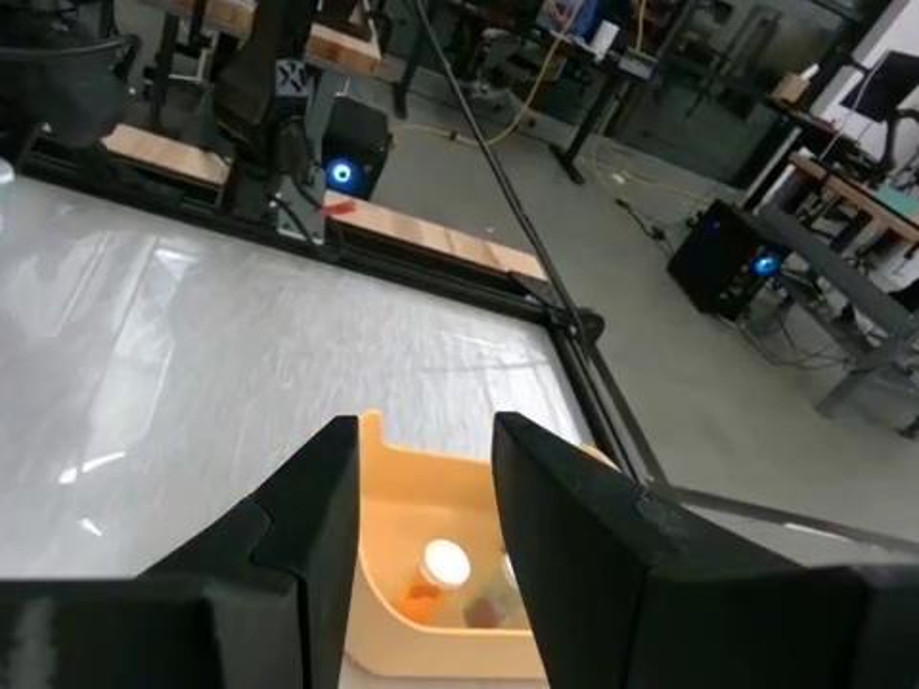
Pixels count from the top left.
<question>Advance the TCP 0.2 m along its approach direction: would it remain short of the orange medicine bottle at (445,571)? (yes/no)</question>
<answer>no</answer>
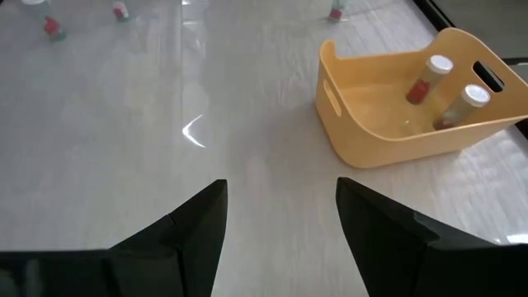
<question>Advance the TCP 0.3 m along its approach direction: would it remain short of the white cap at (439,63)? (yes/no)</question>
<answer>no</answer>
